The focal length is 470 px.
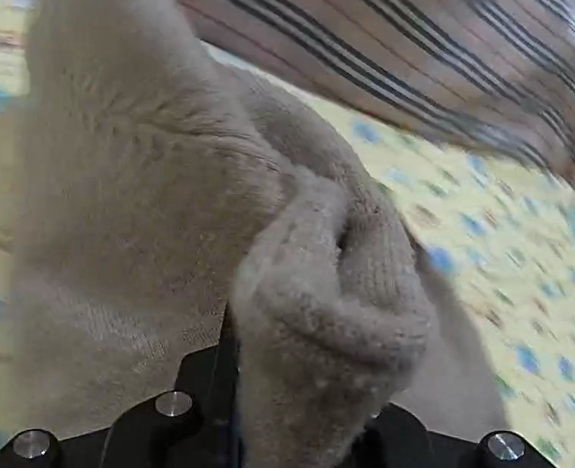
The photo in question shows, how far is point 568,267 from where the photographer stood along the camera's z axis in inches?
23.80

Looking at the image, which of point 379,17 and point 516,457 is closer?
point 516,457

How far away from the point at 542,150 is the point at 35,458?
81.1cm

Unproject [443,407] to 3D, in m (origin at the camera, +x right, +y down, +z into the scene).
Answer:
(0.103, 0.116, 0.284)

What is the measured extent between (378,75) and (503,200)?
0.251 meters

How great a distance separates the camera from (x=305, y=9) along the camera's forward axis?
408mm

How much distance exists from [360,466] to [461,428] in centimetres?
24.6

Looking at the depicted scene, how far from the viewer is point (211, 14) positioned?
1.267 feet

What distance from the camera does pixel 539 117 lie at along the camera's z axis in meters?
0.649

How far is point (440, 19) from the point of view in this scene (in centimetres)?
44.3

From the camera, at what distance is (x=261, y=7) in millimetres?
397

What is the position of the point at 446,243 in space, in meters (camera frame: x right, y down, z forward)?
(0.156, 0.011, 0.441)

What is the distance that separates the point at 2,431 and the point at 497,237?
0.509 meters

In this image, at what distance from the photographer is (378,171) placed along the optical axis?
0.456 metres

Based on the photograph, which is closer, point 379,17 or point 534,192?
point 379,17

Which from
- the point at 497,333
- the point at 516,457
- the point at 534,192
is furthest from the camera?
the point at 534,192

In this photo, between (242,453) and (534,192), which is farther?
(534,192)

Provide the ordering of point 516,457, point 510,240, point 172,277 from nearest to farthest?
point 516,457
point 172,277
point 510,240

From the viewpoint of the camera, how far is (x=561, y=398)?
1.263ft

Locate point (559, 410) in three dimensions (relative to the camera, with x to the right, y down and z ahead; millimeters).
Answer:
(258, 172, 367)

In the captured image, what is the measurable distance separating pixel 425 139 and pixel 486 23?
165 millimetres

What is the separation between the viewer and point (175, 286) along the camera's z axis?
0.415 feet

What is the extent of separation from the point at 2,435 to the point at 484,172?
60.9 centimetres
